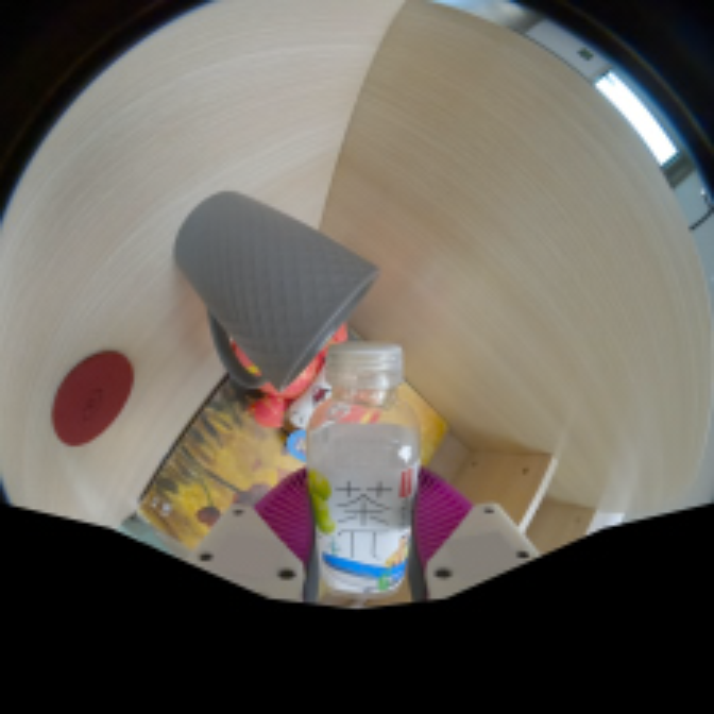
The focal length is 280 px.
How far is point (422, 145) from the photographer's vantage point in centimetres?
15.9

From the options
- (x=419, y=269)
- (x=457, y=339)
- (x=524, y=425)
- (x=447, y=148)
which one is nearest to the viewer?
(x=447, y=148)

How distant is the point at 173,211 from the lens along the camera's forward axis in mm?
110

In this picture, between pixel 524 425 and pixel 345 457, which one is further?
pixel 524 425

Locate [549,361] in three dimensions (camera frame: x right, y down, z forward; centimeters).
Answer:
(20.3, 0.6, 24.4)

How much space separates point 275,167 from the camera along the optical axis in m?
0.16

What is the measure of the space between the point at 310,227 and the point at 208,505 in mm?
430

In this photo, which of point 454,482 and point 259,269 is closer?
point 259,269

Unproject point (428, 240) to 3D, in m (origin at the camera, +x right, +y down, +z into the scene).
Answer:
(0.066, -0.107, 0.239)

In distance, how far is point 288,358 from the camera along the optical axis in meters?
0.12

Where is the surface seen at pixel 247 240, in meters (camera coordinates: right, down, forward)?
(-0.054, -0.057, 0.121)

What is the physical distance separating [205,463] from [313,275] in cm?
38.0

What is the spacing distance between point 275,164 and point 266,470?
0.41 m

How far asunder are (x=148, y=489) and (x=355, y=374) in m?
0.44

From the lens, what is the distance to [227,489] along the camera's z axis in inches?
14.45

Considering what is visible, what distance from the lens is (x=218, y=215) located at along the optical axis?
12.4 centimetres

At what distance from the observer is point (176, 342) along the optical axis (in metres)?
0.21

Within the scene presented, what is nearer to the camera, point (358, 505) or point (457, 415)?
point (358, 505)

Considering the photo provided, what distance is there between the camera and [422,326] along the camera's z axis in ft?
1.17

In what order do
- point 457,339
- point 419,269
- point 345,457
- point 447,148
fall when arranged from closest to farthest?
point 345,457 < point 447,148 < point 419,269 < point 457,339

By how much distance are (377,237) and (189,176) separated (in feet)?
0.69

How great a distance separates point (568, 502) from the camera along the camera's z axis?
45.1 centimetres

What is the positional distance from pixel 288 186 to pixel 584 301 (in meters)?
0.26
